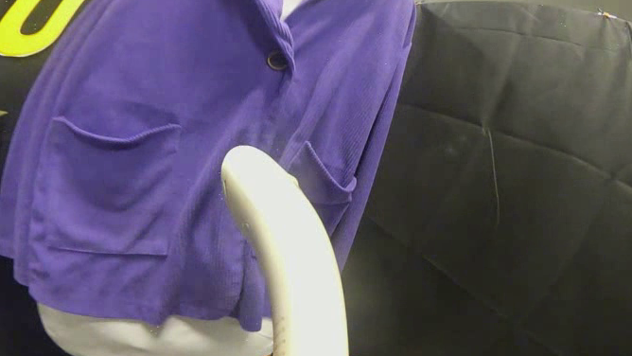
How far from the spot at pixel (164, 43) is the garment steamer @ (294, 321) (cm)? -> 22.9cm
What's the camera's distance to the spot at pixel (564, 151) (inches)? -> 19.8in
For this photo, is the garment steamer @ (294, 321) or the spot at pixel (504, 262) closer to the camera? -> the garment steamer @ (294, 321)
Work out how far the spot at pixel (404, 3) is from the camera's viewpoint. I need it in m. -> 0.291m
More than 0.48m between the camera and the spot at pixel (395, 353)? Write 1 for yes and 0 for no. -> 1
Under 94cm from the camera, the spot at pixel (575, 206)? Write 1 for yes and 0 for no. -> 1
